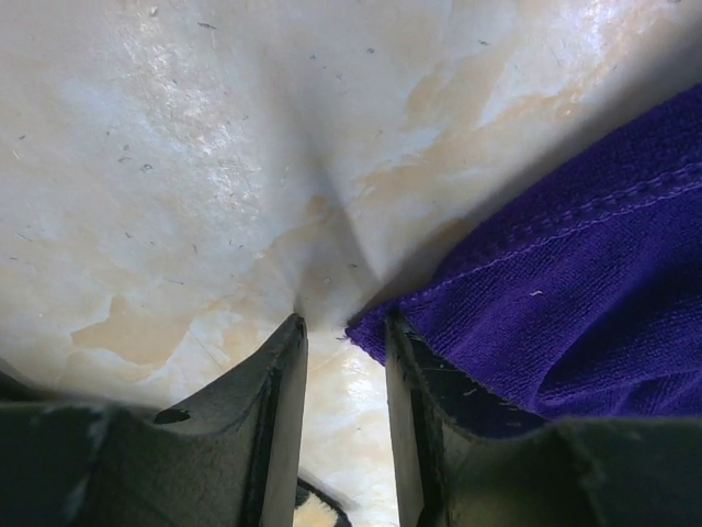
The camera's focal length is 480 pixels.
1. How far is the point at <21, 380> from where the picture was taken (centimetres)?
17.1
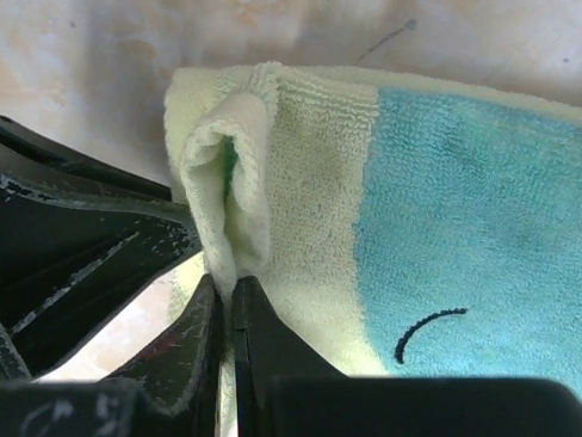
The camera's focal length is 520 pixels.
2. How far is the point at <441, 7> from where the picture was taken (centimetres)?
13.9
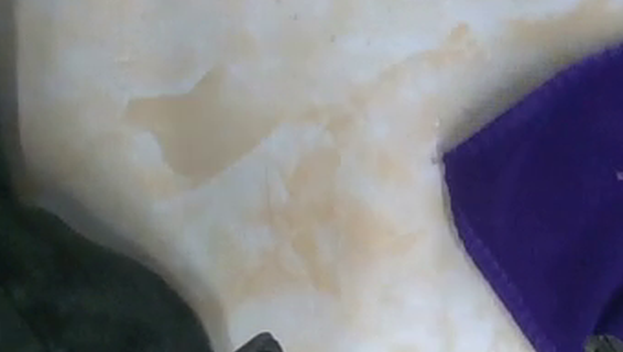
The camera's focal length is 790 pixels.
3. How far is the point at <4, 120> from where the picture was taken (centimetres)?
24.2
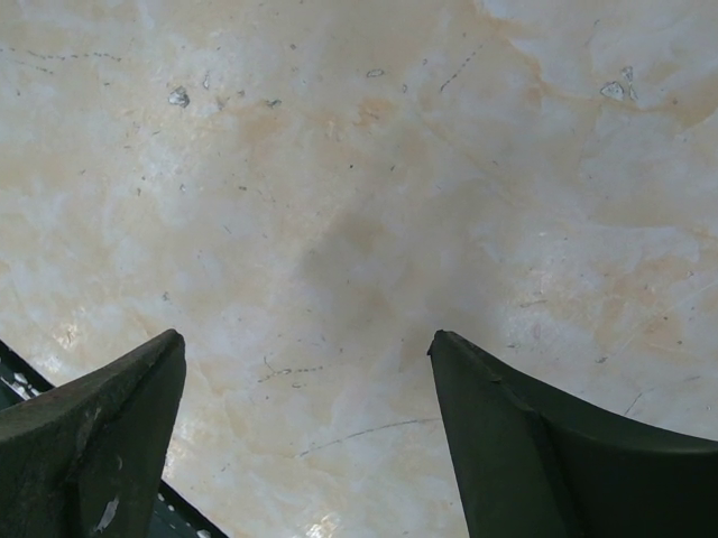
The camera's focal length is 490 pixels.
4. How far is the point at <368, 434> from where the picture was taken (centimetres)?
21.9
